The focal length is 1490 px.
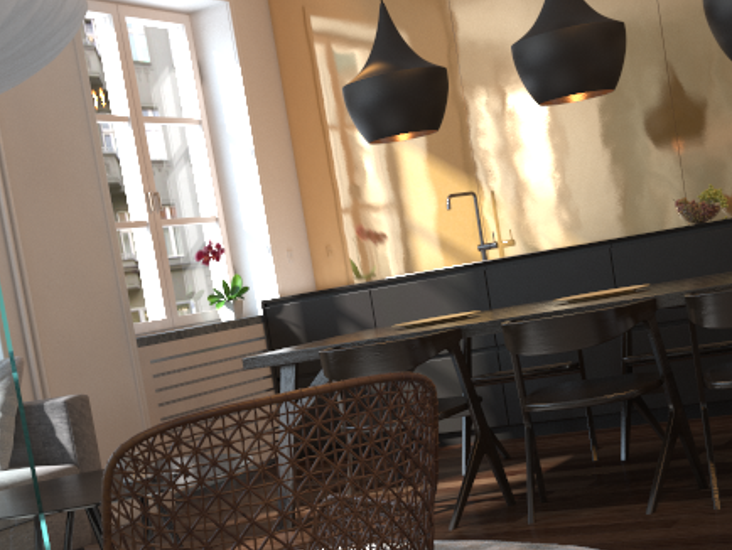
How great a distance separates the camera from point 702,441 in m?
6.27

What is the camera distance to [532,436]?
17.1ft

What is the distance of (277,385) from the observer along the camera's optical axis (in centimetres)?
796

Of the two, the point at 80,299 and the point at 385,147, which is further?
the point at 385,147

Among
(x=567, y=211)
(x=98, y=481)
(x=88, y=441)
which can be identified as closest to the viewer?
(x=98, y=481)

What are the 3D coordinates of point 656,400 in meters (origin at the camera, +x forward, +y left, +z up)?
(7.10, -1.36, -0.60)

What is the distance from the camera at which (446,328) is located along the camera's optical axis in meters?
5.29

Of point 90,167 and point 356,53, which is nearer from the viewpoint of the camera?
point 90,167

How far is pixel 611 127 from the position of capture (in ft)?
25.7

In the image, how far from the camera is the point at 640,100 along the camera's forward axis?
7772 mm

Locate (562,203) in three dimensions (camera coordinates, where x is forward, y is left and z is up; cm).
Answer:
(797, -102, 36)

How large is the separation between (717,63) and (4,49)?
5.03 meters

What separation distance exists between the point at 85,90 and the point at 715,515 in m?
3.62

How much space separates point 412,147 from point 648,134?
1.29 m

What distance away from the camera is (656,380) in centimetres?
497

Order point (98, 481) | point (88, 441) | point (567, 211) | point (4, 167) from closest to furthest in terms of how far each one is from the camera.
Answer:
point (98, 481) → point (88, 441) → point (4, 167) → point (567, 211)

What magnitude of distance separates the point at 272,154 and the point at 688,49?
7.43ft

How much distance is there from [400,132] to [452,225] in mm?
2477

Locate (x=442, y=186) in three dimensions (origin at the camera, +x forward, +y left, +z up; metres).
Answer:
(8.25, -0.41, 0.47)

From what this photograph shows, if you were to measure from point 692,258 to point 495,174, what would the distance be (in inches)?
57.3

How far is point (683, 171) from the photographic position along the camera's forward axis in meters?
7.70

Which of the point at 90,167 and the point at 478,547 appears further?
the point at 90,167

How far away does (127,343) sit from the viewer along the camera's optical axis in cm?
684
